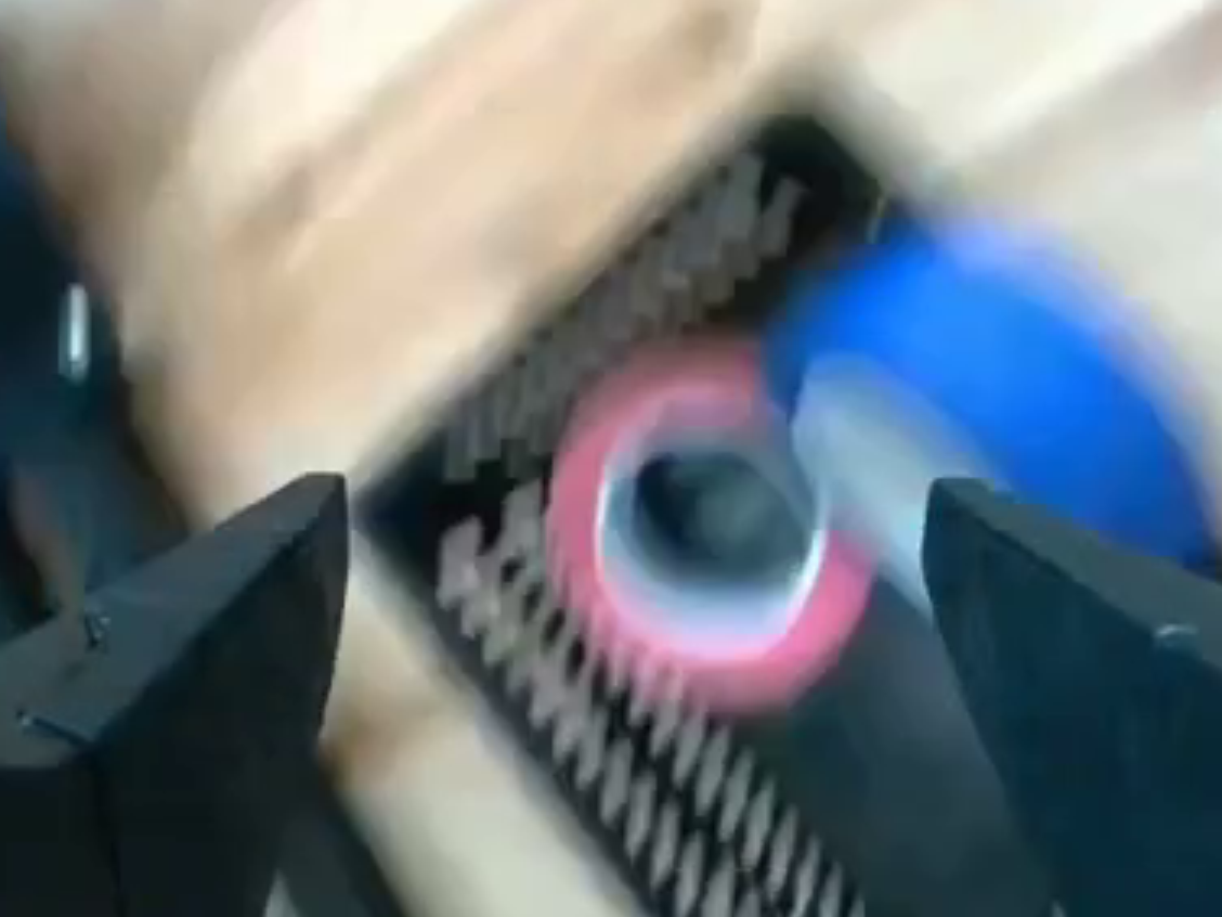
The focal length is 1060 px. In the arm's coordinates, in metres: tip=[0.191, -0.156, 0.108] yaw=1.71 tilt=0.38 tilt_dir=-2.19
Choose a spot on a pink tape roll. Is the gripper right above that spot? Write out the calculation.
Pink tape roll: pixel (697, 531)
Going straight down, the gripper lands at: (726, 404)
Error right in the picture ≈ -0.005 m
Error up in the picture ≈ -0.024 m
Picture right, in the arm's axes = (cos(yaw), sin(yaw)) = (cos(1.71), sin(1.71)) = (-0.139, 0.990)
Picture up, in the arm's axes = (-sin(yaw), cos(yaw)) = (-0.990, -0.139)
Move = error right * picture right + error up * picture up = -0.005 * (-0.139, 0.990) + (-0.024) * (-0.990, -0.139) = (0.024, -0.002) m
Target = tip + move = (0.191, -0.156) + (0.024, -0.002) = (0.215, -0.158) m
Distance to move = sqrt(0.024^2 + (-0.002)^2) = 0.024 m
Lined up (within 0.02 m)? 0.024 >= 0.02, so no
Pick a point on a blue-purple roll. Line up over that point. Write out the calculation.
Blue-purple roll: pixel (999, 385)
Going straight down, the gripper lands at: (726, 404)
Error right in the picture ≈ 0.041 m
Error up in the picture ≈ 0.011 m
Picture right, in the arm's axes = (cos(yaw), sin(yaw)) = (cos(1.71), sin(1.71)) = (-0.139, 0.990)
Picture up, in the arm's axes = (-sin(yaw), cos(yaw)) = (-0.990, -0.139)
Move = error right * picture right + error up * picture up = 0.041 * (-0.139, 0.990) + 0.011 * (-0.990, -0.139) = (-0.017, 0.039) m
Target = tip + move = (0.191, -0.156) + (-0.017, 0.039) = (0.174, -0.117) m
Distance to move = sqrt((-0.017)^2 + 0.039^2) = 0.043 m
Lined up to begin with (within 0.02 m)? 0.043 >= 0.02, so no
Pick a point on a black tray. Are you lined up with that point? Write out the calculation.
Black tray: pixel (609, 352)
Going straight down, the gripper lands at: (726, 404)
Error right in the picture ≈ -0.023 m
Error up in the picture ≈ 0.009 m
Picture right, in the arm's axes = (cos(yaw), sin(yaw)) = (cos(1.71), sin(1.71)) = (-0.139, 0.990)
Picture up, in the arm's axes = (-sin(yaw), cos(yaw)) = (-0.990, -0.139)
Move = error right * picture right + error up * picture up = -0.023 * (-0.139, 0.990) + 0.009 * (-0.990, -0.139) = (-0.006, -0.024) m
Target = tip + move = (0.191, -0.156) + (-0.006, -0.024) = (0.185, -0.180) m
Distance to move = sqrt((-0.006)^2 + (-0.024)^2) = 0.025 m
Lined up (within 0.02 m)? 0.025 >= 0.02, so no
